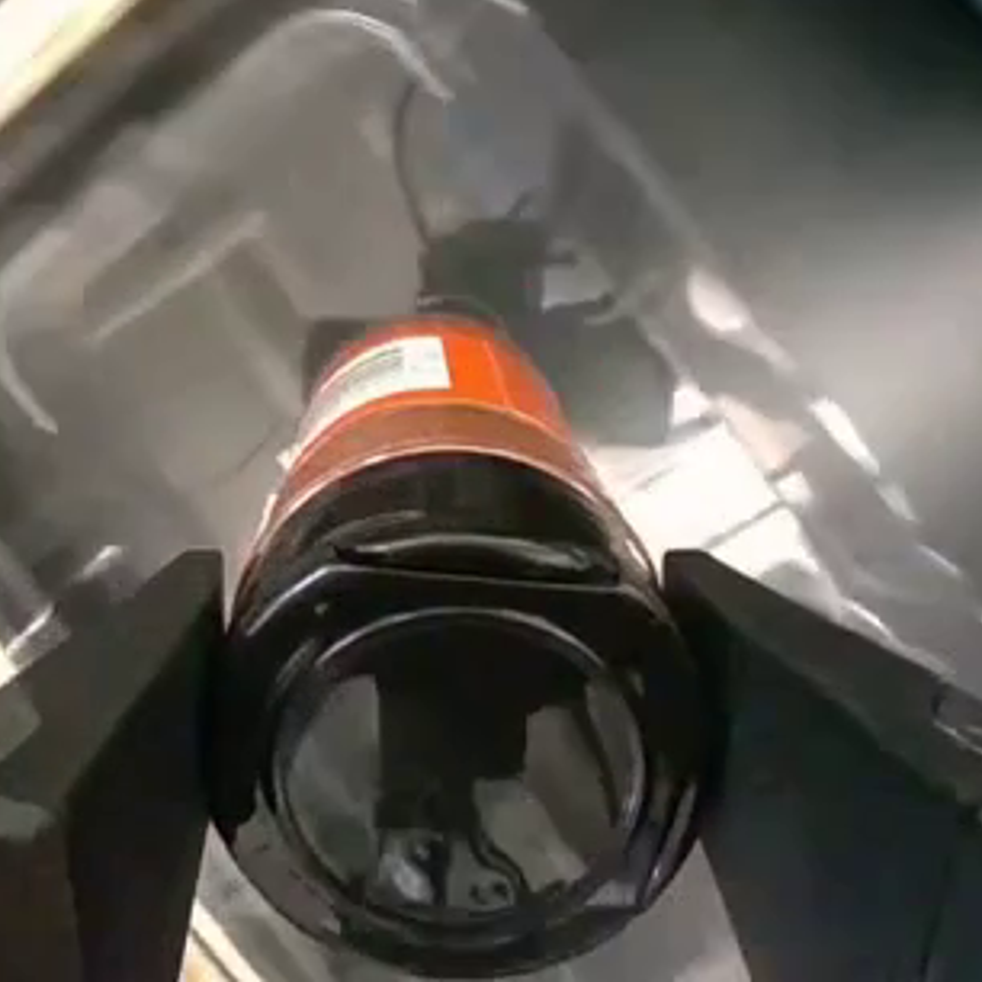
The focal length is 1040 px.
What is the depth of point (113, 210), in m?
0.284
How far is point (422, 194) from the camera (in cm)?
27.5
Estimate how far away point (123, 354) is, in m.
0.290
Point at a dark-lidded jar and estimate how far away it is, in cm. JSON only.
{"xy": [441, 470], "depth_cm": 9.8}
